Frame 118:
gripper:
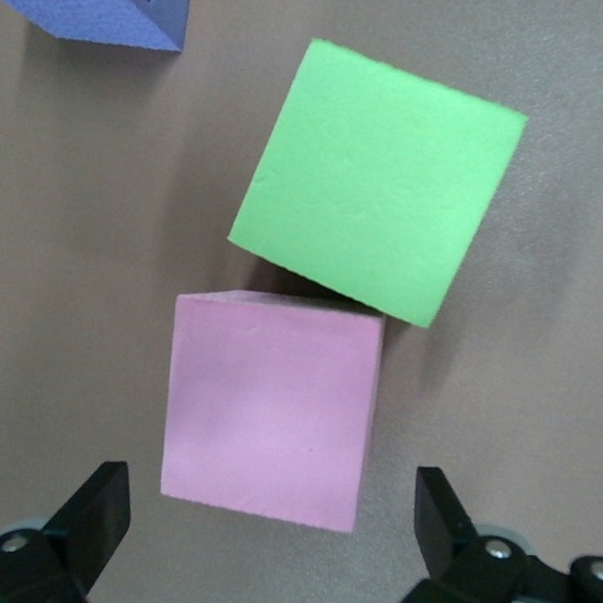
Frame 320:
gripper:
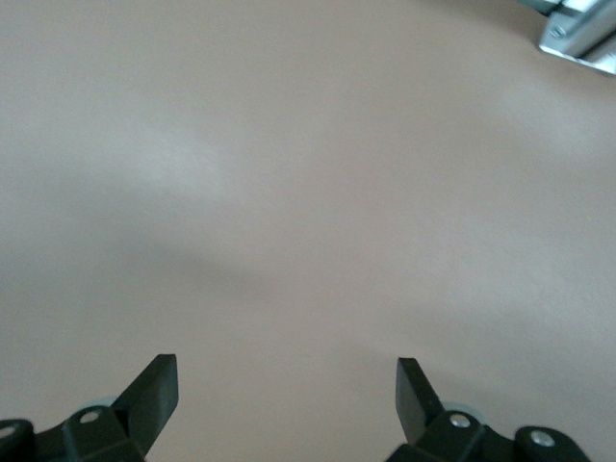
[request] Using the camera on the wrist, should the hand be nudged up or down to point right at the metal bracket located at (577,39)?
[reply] Up.
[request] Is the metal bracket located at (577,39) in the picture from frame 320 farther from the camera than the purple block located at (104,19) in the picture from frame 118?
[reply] Yes.
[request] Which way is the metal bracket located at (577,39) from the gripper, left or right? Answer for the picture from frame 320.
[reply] Right.
